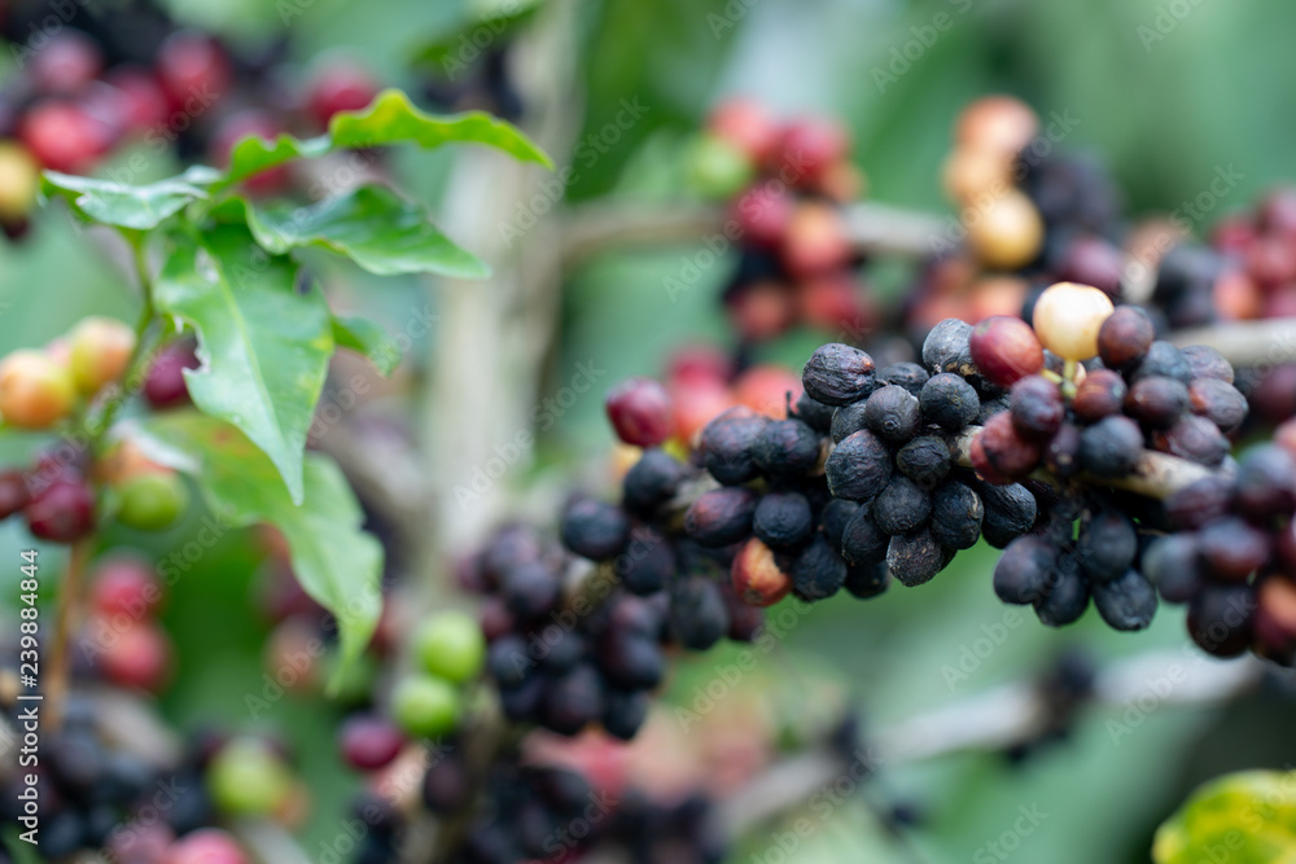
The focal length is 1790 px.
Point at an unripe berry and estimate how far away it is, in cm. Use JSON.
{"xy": [1071, 319], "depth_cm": 26.7}
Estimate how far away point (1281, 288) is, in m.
0.417
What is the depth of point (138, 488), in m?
0.361
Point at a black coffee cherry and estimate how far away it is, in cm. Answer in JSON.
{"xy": [732, 446], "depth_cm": 28.3}
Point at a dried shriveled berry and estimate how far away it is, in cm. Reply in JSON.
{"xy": [839, 375], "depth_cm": 27.3}
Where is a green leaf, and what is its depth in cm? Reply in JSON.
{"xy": [382, 131], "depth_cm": 31.6}
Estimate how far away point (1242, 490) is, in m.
0.249
